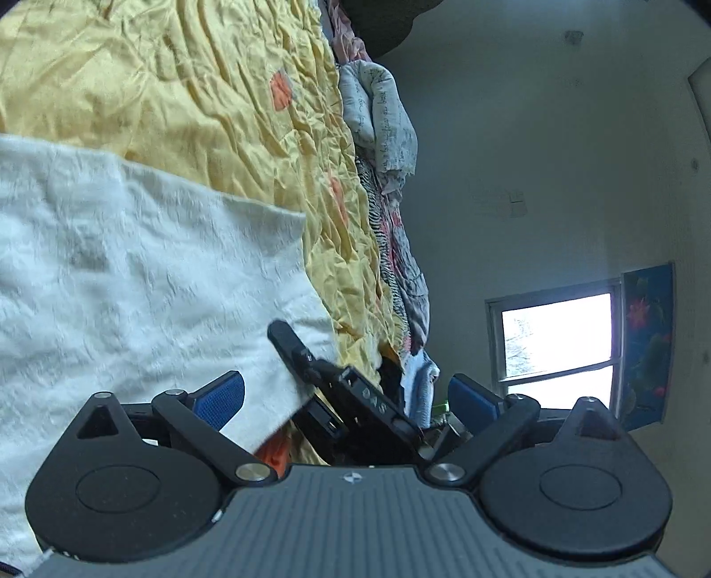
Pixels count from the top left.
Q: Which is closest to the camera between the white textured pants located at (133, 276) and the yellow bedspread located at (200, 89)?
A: The nearer one is the white textured pants.
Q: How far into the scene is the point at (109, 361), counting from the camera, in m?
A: The camera is 0.103 m from the point at (109, 361).
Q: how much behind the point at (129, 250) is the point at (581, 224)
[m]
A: By about 1.460 m.
